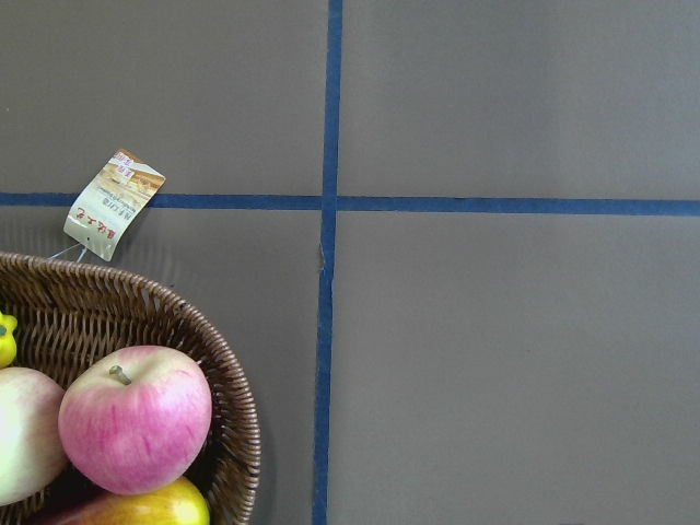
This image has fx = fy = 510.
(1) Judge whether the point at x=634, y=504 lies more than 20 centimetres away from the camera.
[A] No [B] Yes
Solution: [B] Yes
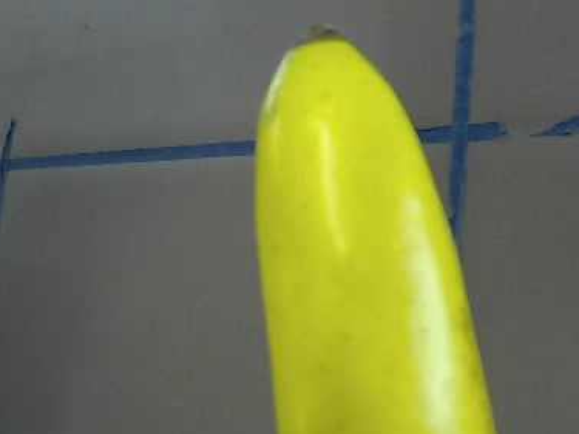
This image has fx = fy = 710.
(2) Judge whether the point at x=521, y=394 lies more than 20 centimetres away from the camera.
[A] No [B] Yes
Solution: [B] Yes
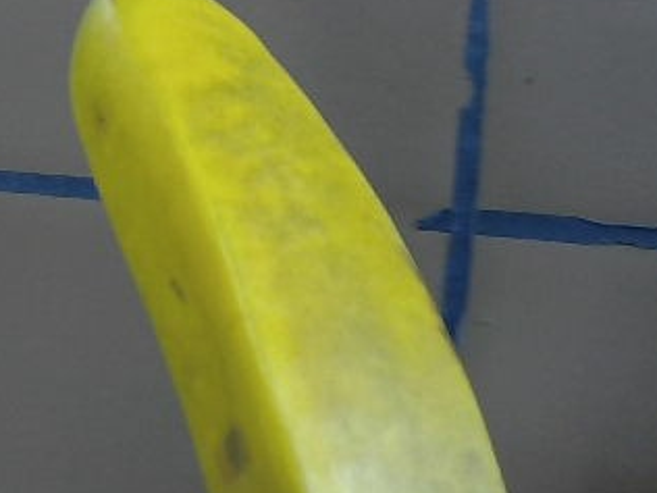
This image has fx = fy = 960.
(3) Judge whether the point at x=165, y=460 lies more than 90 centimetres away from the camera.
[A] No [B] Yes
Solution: [A] No
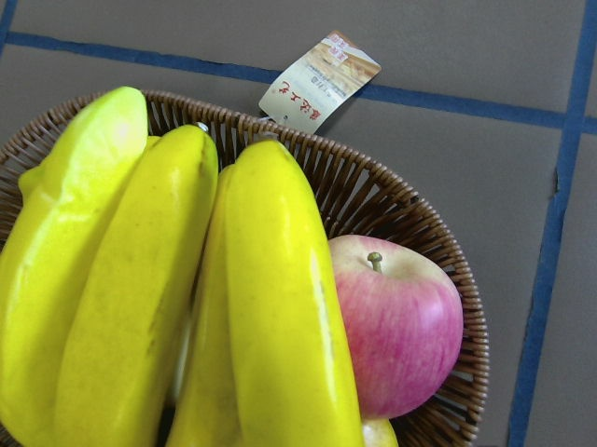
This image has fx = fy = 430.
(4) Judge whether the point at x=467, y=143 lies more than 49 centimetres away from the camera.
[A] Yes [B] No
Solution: [B] No
